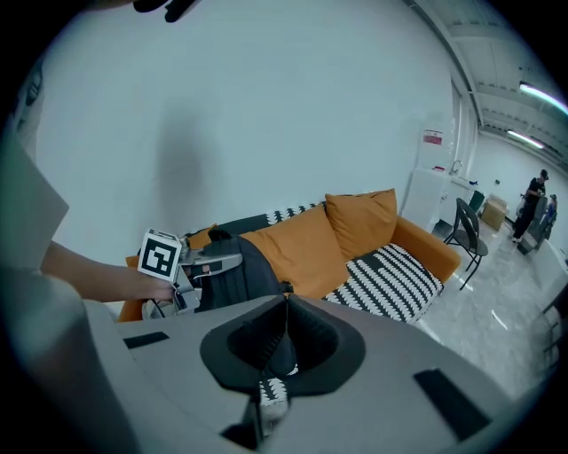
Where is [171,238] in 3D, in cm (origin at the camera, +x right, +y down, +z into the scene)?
(-19.6, 1.9, 18.9)

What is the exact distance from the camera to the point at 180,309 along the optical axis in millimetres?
195

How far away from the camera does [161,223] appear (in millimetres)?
532

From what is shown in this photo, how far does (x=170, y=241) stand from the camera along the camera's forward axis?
0.560 ft

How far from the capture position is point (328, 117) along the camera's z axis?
0.537 meters

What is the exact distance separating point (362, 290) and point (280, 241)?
448 millimetres

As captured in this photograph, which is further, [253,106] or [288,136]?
[288,136]

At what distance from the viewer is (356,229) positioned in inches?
24.82

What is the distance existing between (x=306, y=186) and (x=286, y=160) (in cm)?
17.4

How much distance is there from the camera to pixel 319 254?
1.779ft

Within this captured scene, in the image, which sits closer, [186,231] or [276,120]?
[276,120]

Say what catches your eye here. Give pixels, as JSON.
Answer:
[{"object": "backpack", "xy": [241, 270]}]

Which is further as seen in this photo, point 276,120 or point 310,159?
point 310,159

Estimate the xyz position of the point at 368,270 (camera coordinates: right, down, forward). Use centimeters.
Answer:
(44.2, 22.6, 64.4)

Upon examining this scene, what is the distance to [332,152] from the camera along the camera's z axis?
2.091 feet

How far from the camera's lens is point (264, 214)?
2.231ft

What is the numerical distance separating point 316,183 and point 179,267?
0.689 metres

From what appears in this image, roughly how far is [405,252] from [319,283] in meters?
0.673
